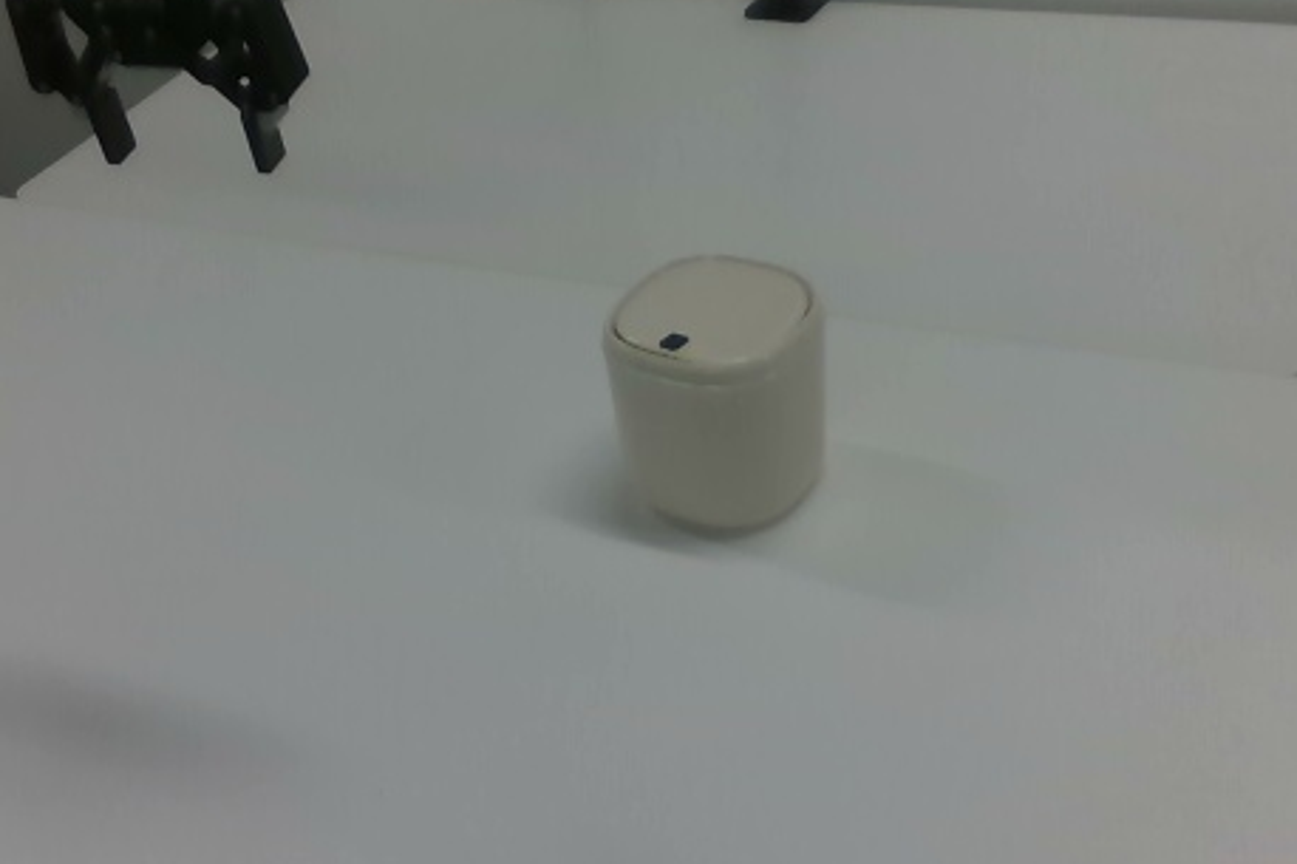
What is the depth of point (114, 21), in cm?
85.1
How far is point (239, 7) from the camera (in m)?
0.82
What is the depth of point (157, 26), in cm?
83.9
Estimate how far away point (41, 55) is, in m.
0.89
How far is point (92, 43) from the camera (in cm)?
86.2
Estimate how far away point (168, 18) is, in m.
0.84
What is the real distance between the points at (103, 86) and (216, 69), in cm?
9.0
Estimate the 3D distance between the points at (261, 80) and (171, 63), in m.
0.05
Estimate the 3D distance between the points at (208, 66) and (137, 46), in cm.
4.2
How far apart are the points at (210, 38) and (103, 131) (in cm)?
8.5
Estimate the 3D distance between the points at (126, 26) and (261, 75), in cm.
7.4
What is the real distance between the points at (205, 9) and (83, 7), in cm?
6.8
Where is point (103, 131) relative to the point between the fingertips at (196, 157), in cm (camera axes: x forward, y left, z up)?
-0.6, 4.8, 1.3
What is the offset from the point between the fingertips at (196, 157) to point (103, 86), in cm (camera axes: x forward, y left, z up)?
-0.8, 4.8, 3.6
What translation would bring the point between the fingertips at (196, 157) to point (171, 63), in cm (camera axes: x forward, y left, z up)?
-5.3, 0.2, 4.0
